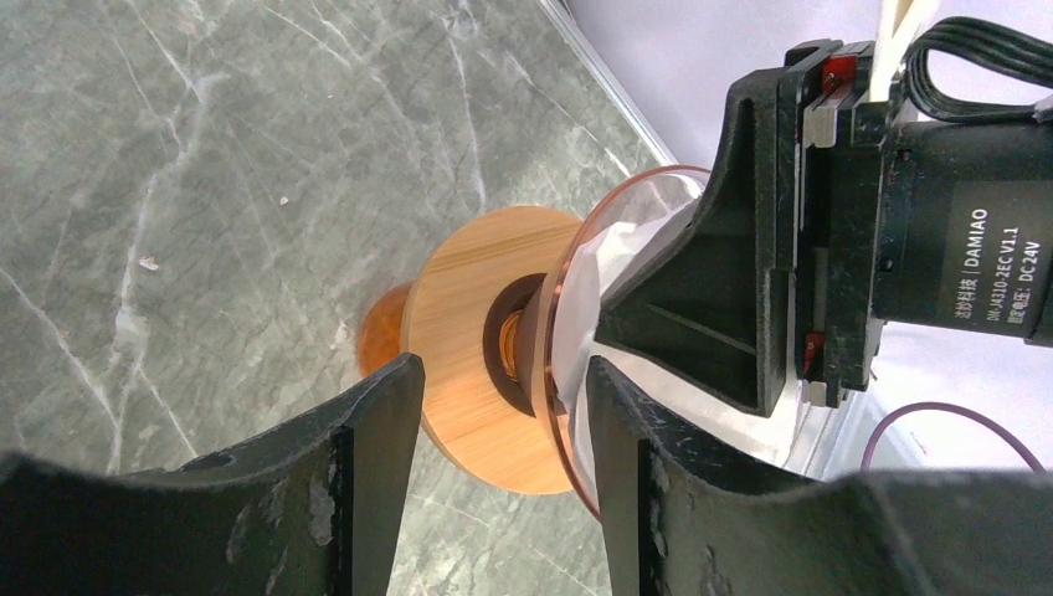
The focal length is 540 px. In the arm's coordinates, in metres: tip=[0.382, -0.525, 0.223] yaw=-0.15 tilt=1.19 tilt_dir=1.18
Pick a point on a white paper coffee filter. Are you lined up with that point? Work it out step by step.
White paper coffee filter: at (621, 255)
Where the gripper would land if lowered vertically: (344, 397)
Offset right in the picture ≈ 0.019 m
Offset up in the picture ≈ 0.027 m
Picture right, in the arm's axes = (cos(yaw), sin(yaw)) = (cos(-0.15), sin(-0.15)) = (0.989, -0.149)
Picture up, in the arm's axes = (-sin(yaw), cos(yaw)) = (0.149, 0.989)
Move = offset right · picture right + offset up · picture up = 0.019 · (0.989, -0.149) + 0.027 · (0.149, 0.989) = (0.023, 0.024) m
Goal = tip + move = (0.382, -0.525) + (0.023, 0.024) = (0.405, -0.501) m
Length of the move = √(0.023² + 0.024²) = 0.033 m
Lined up (within 0.02 m)? 0.033 ≥ 0.02, so no
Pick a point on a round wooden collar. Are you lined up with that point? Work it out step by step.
Round wooden collar: at (467, 360)
Where the gripper would land if lowered vertically: (344, 397)
Offset right in the picture ≈ 0.015 m
Offset up in the picture ≈ 0.008 m
Picture right, in the arm's axes = (cos(yaw), sin(yaw)) = (cos(-0.15), sin(-0.15)) = (0.989, -0.149)
Picture up, in the arm's axes = (-sin(yaw), cos(yaw)) = (0.149, 0.989)
Move = offset right · picture right + offset up · picture up = 0.015 · (0.989, -0.149) + 0.008 · (0.149, 0.989) = (0.016, 0.006) m
Goal = tip + move = (0.382, -0.525) + (0.016, 0.006) = (0.398, -0.519) m
Length of the move = √(0.016² + 0.006²) = 0.017 m
Lined up (within 0.02 m)? 0.017 < 0.02, so yes
